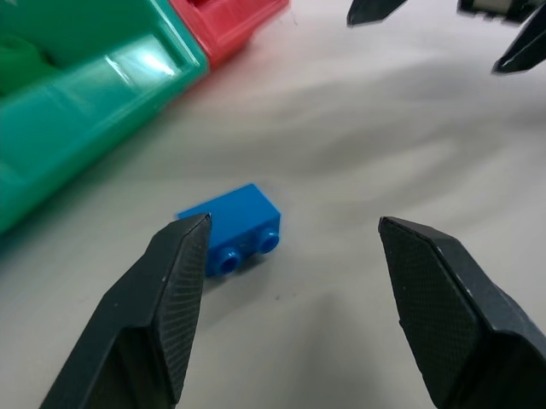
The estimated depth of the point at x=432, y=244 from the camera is 0.074m.
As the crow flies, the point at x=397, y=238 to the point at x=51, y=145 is 0.118m.
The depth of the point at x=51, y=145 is 0.116m.
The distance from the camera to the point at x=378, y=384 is 0.088m.
